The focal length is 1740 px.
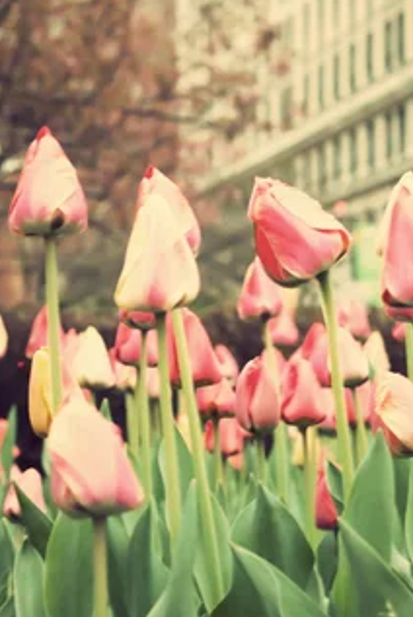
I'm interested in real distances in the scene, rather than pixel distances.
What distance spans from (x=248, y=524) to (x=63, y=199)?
1.98 ft

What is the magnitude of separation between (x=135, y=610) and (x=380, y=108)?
60.6 metres

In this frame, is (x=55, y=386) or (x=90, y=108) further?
(x=90, y=108)

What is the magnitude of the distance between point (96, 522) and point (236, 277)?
27197mm

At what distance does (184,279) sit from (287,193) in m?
0.19

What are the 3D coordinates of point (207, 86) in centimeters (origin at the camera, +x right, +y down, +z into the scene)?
(1, -260, 2036)

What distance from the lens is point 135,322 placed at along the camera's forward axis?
300 cm

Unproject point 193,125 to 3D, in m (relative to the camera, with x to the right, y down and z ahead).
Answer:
(-0.15, -2.19, 20.82)

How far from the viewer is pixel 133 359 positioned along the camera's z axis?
3499 mm

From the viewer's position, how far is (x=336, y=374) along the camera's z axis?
2.56 metres

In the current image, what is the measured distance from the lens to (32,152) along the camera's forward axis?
256cm

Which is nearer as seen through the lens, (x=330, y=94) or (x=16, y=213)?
(x=16, y=213)

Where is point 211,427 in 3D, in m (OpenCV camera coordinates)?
(0.01, 0.28, 4.10)

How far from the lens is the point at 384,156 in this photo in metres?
62.5

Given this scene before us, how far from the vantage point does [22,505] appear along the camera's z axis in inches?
109

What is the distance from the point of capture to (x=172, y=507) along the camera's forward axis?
2.54m

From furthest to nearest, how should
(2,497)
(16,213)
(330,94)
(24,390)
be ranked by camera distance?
(330,94) → (24,390) → (2,497) → (16,213)

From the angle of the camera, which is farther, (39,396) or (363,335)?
(363,335)

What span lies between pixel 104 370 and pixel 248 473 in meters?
1.62

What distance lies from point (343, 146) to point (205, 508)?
2579 inches

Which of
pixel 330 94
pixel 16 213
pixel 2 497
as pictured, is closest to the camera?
pixel 16 213

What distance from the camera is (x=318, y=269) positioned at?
2.40 metres

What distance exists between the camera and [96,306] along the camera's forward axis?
1072cm
